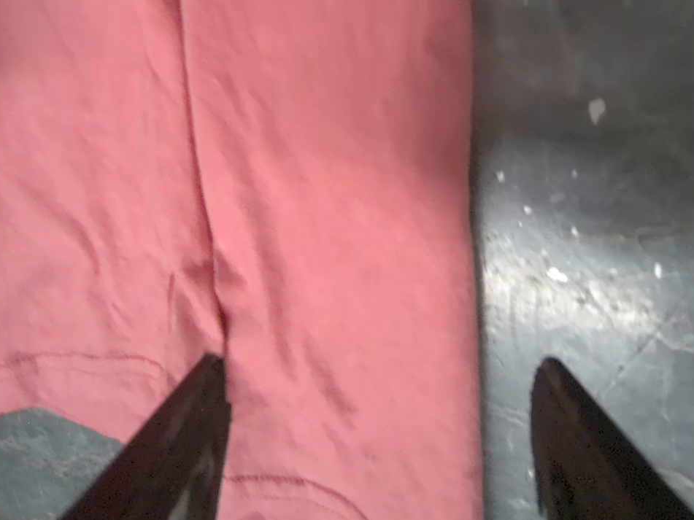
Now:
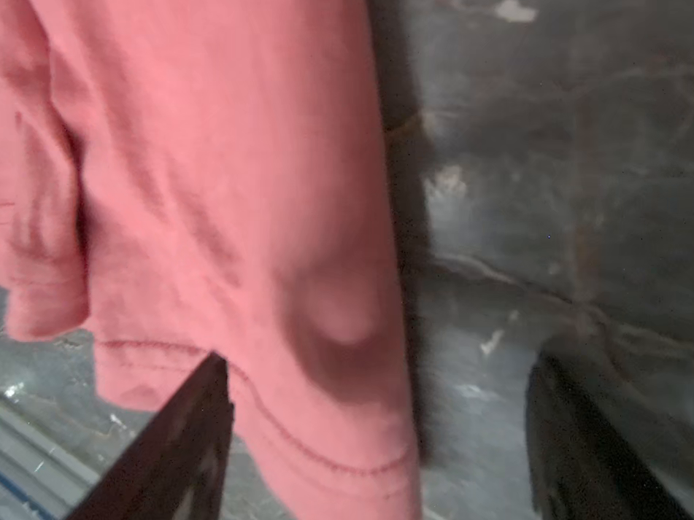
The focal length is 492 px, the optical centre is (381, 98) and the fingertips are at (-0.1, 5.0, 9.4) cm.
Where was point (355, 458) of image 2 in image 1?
out of view
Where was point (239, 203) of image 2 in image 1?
[364, 372]
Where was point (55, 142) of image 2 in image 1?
[212, 318]
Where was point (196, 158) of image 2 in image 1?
[329, 337]
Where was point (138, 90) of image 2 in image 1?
[290, 287]
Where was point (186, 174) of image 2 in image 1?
[318, 347]
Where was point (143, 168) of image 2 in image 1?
[284, 341]
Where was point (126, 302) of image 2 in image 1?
[249, 443]
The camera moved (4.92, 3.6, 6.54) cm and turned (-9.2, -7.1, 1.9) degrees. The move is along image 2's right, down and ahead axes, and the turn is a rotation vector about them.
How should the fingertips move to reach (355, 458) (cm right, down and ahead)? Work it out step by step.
Same point in image 1: out of view, so can't triangulate
Estimated depth ≈ 10.4 cm
Right of the camera ≈ -0.5 cm
Down from the camera ≈ 7.1 cm
From the fingertips = (right, down, depth) − fingertips = (-0.5, 7.1, 10.4) − (-0.1, 5.0, 9.4) = (-0.4, 2.1, 1.0) cm
If I closed now, would that point be between the fingertips? no
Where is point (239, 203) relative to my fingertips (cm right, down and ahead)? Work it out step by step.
Same point in image 1: (364, 372)
Lens distortion: small
Without the rotation = (364, 372) rotated by (9.2, 7.1, -1.9) degrees = (432, 277)
Parallax in x = 432 − 239 = 193 px
Pixels from centre = 432 − 381 = 51 px
Depth = (focal length × move right − pixels from centre × move ahead) / parallax = (492 × 4.92 − 51 × 6.54) / 193 = (2420.64 − 333.54) / 193 = 2087.1 / 193 = 10.8 cm
Right of the camera = (x − centre x) × depth / focal length = (239 − 381) × 10.8 / 492 = -3.1 cm
Down from the camera = (y − centre y) × depth / focal length = (203 − 98) × 10.8 / 492 = 2.3 cm
From the fingertips = (right, down, depth) − fingertips = (-3.1, 2.3, 10.8) − (-0.1, 5.0, 9.4) = (-3.0, -2.7, 1.4) cm
If I closed now, would that point be between the fingertips? no
